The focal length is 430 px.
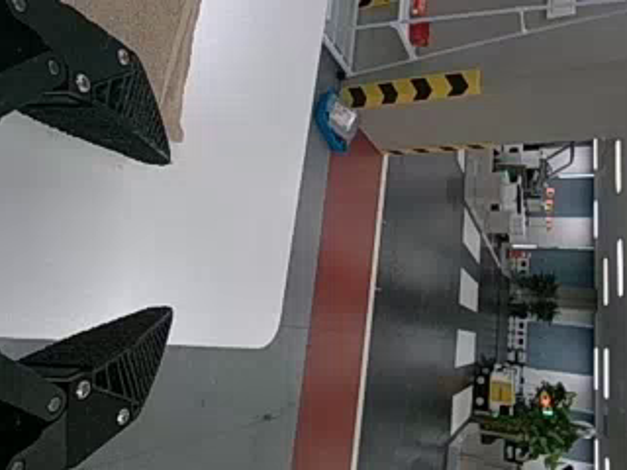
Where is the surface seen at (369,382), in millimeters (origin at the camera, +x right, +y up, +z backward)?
(419, -1102, -3156)

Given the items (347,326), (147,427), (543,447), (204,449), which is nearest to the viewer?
(147,427)

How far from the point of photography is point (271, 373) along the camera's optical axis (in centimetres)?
200.5

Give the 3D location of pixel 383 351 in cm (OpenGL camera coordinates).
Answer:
(56.3, -94.0, -341.4)

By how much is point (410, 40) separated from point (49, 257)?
2248mm

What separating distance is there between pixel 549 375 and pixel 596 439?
2342 millimetres

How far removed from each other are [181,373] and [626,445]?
10135mm

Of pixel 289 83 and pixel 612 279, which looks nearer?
pixel 289 83

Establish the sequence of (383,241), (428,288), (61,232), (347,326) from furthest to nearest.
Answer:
(428,288) → (383,241) → (347,326) → (61,232)

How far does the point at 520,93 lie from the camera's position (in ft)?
7.170

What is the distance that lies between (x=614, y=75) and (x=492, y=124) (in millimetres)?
682

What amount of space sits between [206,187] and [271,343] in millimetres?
1670

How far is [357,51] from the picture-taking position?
2.522 meters

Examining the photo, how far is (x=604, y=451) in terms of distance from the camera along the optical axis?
10469 mm

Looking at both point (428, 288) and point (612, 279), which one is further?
point (612, 279)

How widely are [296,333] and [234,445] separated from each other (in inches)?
24.06

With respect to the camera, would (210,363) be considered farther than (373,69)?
No

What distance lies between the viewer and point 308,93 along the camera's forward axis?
599 millimetres

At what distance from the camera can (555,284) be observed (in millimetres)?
13733

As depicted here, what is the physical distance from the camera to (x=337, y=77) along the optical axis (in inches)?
99.70

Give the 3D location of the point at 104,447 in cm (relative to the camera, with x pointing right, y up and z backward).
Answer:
(-60.2, -61.5, -124.0)

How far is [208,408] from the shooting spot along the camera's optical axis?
64.08 inches

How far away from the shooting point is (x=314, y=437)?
2.407 m
